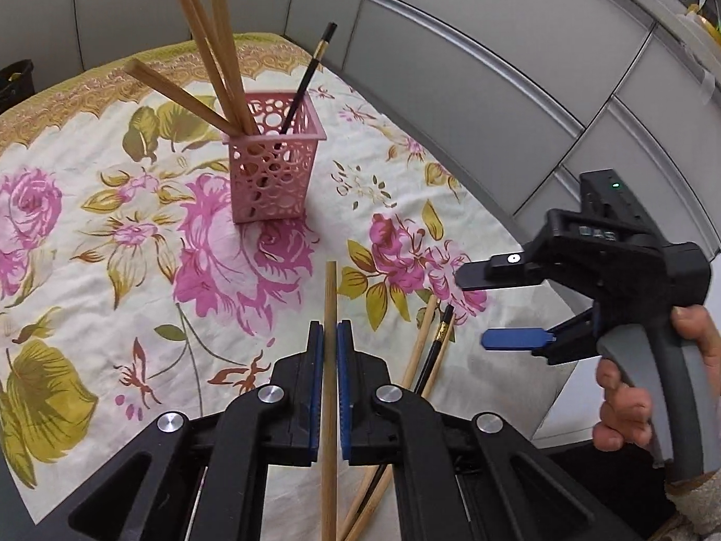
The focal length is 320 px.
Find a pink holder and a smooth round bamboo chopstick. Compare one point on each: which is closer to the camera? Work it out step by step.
Pink holder: at (270, 166), depth ≈ 24.6 cm
Smooth round bamboo chopstick: at (328, 471), depth ≈ 11.9 cm
Depths: 11.9 < 24.6
Closer to the camera: smooth round bamboo chopstick
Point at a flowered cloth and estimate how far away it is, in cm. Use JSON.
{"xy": [125, 303], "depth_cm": 22.1}
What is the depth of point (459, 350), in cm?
26.6
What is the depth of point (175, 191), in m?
0.29
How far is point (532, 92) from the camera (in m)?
0.55
